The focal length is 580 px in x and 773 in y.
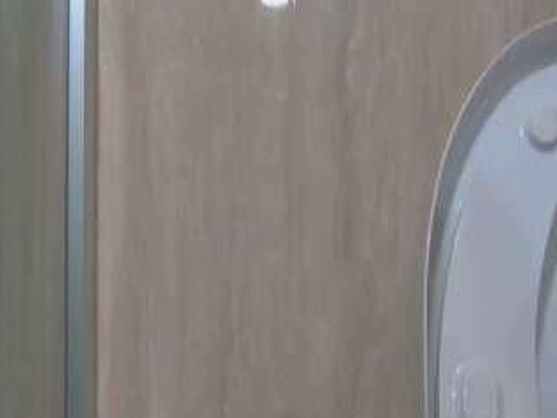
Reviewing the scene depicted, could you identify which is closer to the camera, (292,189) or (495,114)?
(495,114)

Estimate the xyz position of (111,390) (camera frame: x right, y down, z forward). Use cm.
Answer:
(-22.9, 18.5, 77.1)

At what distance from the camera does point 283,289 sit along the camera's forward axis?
30.68 inches

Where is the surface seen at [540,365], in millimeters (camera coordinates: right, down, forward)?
(230, 104, 511)

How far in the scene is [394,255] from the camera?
781mm

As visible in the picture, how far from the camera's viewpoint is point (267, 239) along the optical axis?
785 mm

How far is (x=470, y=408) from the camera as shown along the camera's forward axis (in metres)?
0.443

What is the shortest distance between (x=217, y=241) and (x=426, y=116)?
0.304 metres

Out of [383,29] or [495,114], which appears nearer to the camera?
[495,114]

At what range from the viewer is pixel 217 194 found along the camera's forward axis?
2.600 feet

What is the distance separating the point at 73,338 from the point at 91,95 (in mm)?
246

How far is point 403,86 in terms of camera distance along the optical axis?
792 millimetres

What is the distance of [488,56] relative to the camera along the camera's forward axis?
79.1cm

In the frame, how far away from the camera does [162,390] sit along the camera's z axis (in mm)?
769

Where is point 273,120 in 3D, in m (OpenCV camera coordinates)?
(-0.010, -0.088, 0.797)

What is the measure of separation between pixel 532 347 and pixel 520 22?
439 mm

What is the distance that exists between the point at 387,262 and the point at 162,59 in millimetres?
368

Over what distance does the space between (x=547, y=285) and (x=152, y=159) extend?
51.0cm

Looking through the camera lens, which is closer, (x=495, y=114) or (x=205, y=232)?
(x=495, y=114)

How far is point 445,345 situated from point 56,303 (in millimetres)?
502

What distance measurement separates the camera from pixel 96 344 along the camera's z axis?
0.777m
